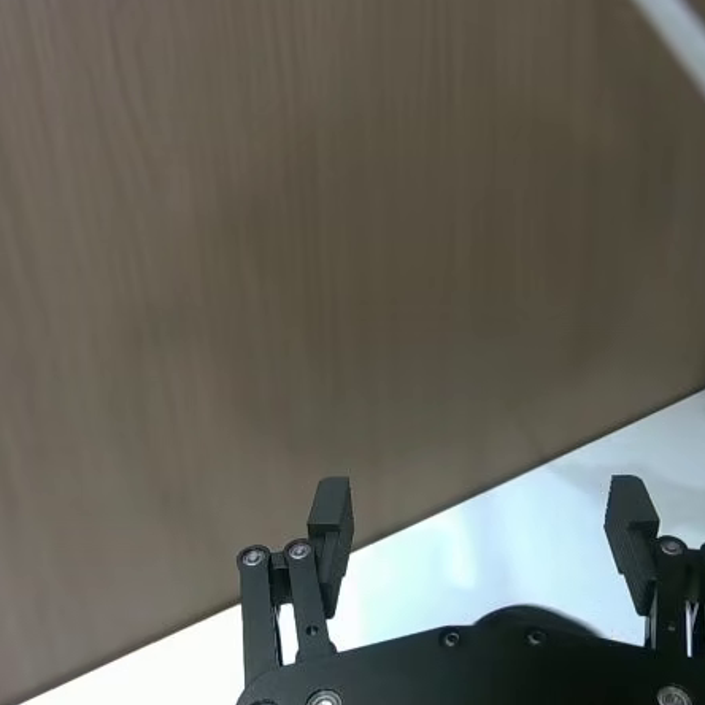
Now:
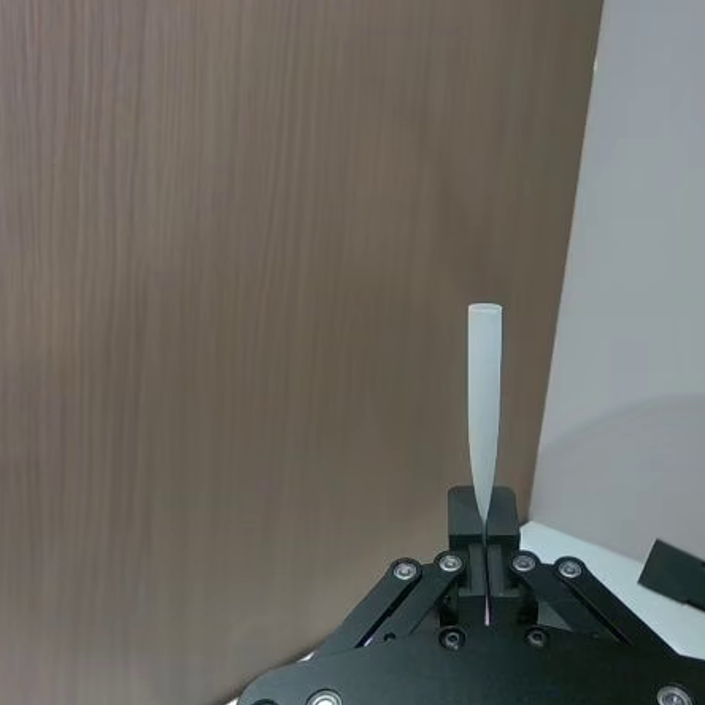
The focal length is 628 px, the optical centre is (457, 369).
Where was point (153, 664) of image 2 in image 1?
[352, 475]
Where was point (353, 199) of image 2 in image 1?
[507, 22]
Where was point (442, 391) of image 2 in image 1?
[613, 236]
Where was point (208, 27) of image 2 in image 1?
out of view
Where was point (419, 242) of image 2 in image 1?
[581, 69]
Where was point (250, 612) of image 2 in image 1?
[432, 440]
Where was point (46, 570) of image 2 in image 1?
[259, 379]
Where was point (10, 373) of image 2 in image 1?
[213, 200]
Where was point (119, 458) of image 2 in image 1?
[308, 283]
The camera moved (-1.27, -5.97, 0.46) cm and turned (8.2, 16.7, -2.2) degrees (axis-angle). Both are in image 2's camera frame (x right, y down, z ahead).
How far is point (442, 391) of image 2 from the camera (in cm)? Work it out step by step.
Same point in image 1: (613, 236)
Lens distortion: small
With the camera's turn undone = (613, 236) rotated by (-8.2, -16.7, 2.2) degrees = (428, 333)
Shift in y = 333 - 391 = -58 px
Pixels from centre = 333 - 369 = -36 px
Depth = (focal length * move down - pixels from centre * move ahead) / shift = (628 * (-5.97) - (-36) * 0.46) / (-58) = (-3749.16 - (-16.56)) / (-58) = -3732.6 / (-58) = 64.4 cm
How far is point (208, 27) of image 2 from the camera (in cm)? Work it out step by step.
Same point in image 1: out of view, so can't triangulate
Estimated depth: about 36.0 cm
